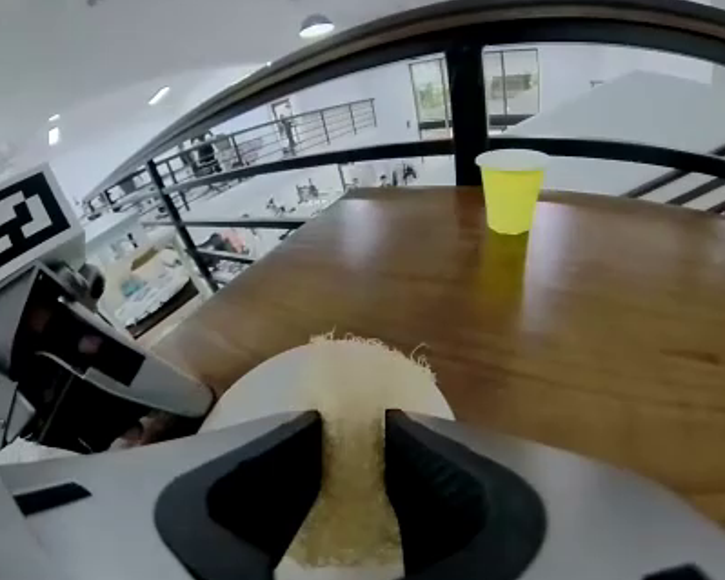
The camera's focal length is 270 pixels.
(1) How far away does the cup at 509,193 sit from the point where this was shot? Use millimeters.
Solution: 246 mm
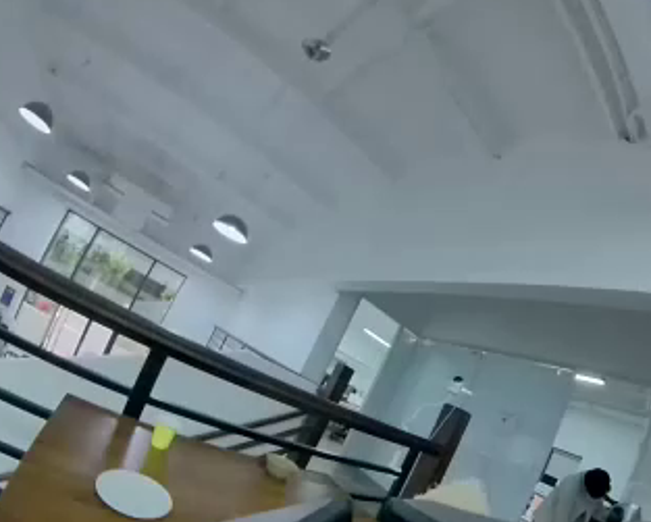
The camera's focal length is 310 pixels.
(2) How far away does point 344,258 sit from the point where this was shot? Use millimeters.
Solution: 4564 mm
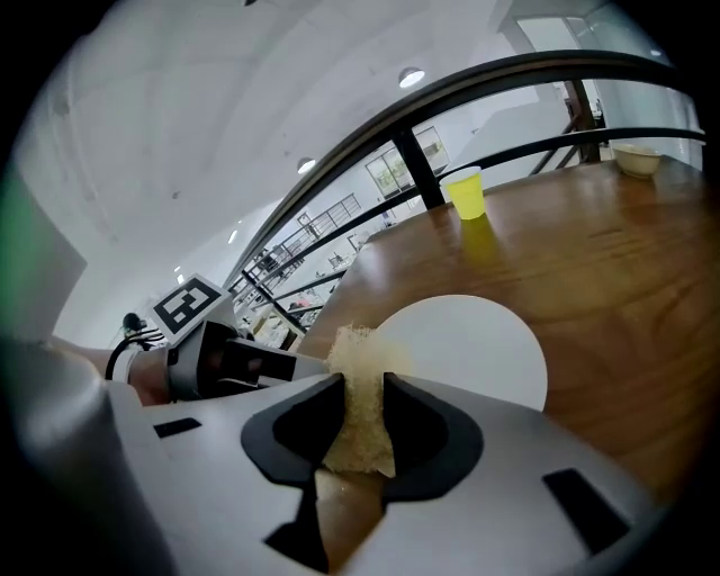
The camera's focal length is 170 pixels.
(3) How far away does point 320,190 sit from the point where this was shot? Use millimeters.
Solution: 566 mm
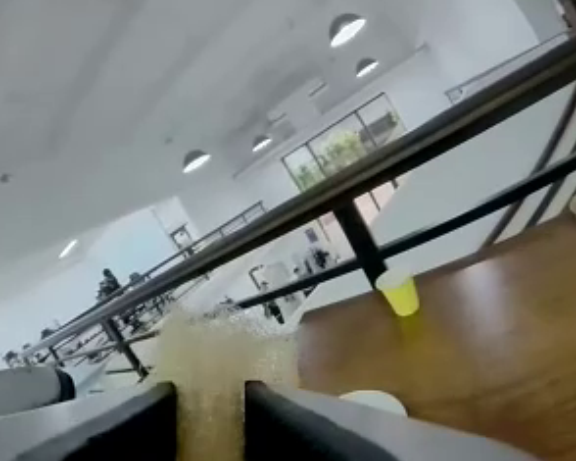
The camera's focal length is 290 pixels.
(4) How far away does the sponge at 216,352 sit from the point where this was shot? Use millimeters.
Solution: 105 mm
